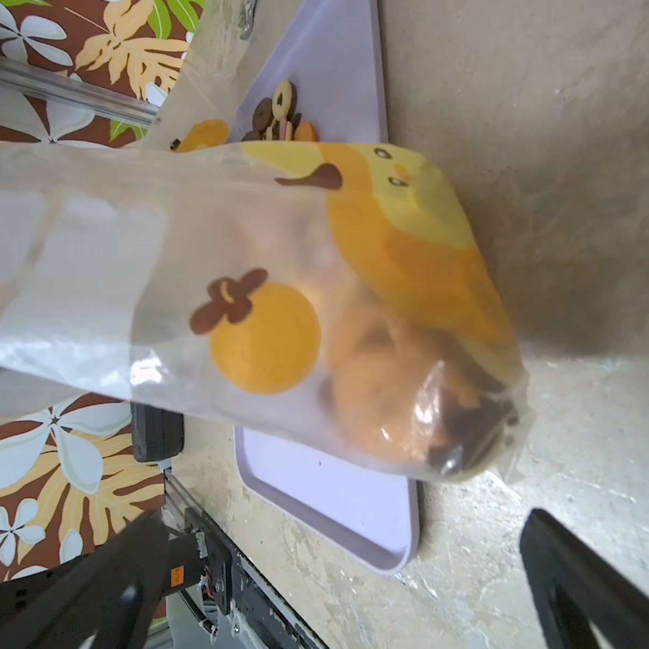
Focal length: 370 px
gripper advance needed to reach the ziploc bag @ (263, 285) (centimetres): 3
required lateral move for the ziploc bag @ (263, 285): left
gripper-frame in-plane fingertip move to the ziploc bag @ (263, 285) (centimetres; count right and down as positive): -2, -5
